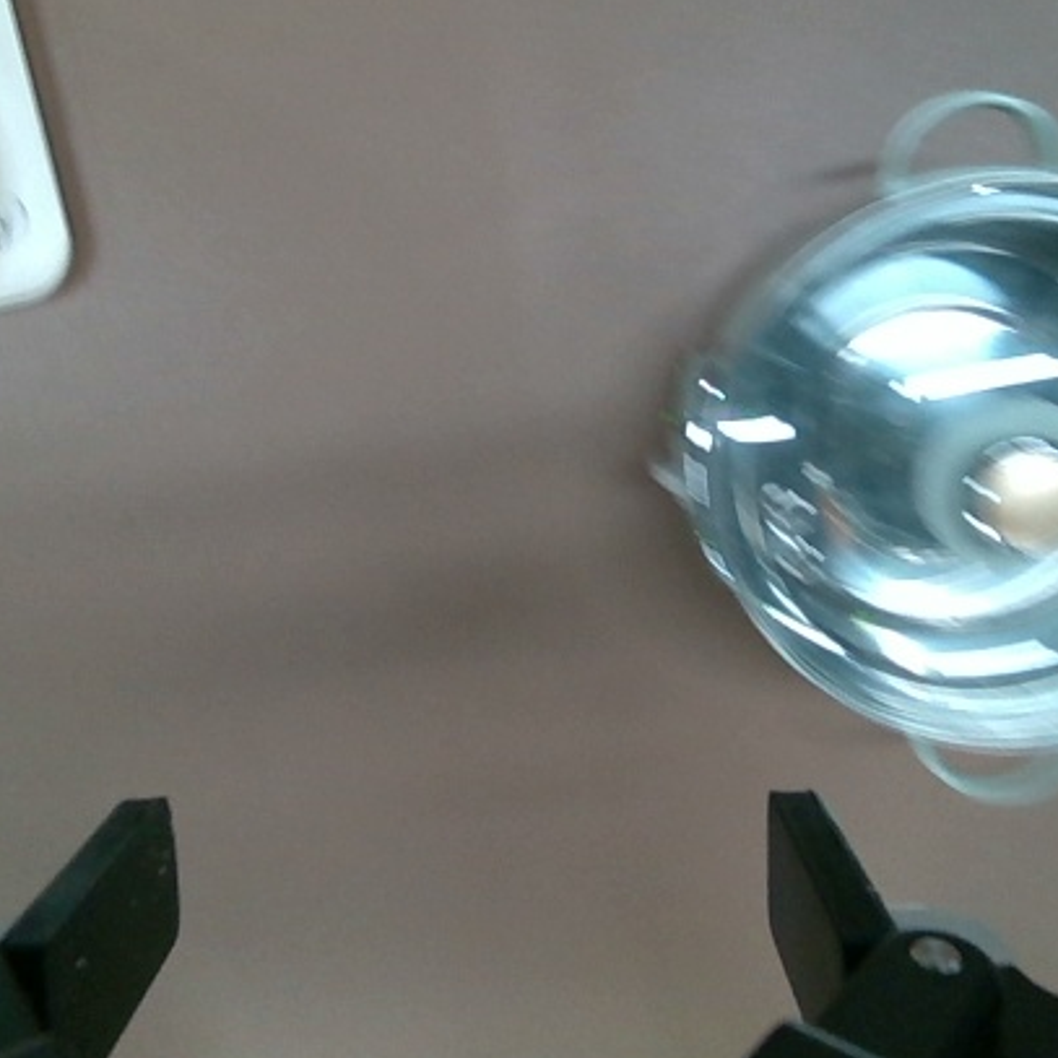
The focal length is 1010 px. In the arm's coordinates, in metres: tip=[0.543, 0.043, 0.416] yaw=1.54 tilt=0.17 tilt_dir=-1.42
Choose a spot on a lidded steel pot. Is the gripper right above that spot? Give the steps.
Lidded steel pot: pixel (999, 495)
Where the gripper would land: (635, 443)
Error right in the image ≈ 0.147 m
Error up in the image ≈ 0.009 m, ignoring height (the point only appears below the landing spot because of the viewpoint)
Image right, in the arm's axes = (cos(yaw), sin(yaw)) = (cos(1.54), sin(1.54)) = (0.031, 1.000)
Image up, in the arm's axes = (-sin(yaw), cos(yaw)) = (-1.000, 0.031)
Move = error right × image right + error up × image up = 0.147 × (0.031, 1.000) + 0.009 × (-1.000, 0.031) = (-0.004, 0.147) m
Goal = tip + move = (0.543, 0.043) + (-0.004, 0.147) = (0.539, 0.190) m
Length of the move = √((-0.004)² + 0.147²) = 0.147 m
Lined up (within 0.02 m)? 0.147 ≥ 0.02, so no
